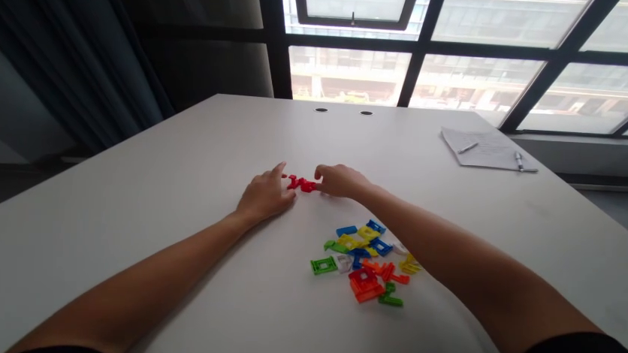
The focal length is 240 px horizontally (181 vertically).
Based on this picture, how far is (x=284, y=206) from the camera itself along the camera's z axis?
44.8 centimetres

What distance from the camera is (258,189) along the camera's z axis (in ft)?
1.462

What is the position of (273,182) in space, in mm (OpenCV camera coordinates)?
(-76, 18, 459)

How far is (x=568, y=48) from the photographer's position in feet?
4.197

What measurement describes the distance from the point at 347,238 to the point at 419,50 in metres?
1.528

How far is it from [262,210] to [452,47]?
1.638m

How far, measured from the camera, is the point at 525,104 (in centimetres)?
154.1

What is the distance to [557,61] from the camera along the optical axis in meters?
1.316

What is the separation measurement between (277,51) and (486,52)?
1224 mm

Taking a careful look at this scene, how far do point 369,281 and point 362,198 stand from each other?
16.6 centimetres

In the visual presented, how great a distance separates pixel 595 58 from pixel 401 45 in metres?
1.172

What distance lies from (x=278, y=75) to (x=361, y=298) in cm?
169.4

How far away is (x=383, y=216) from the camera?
0.346 meters

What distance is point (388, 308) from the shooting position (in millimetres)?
291

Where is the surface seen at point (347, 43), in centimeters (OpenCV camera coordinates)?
(19.5, -97.2, 137.2)

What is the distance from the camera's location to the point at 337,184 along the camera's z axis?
0.431 meters

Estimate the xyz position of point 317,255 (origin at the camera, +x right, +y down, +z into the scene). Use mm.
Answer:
(7, 171, 368)

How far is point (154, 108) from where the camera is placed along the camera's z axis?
1.732m
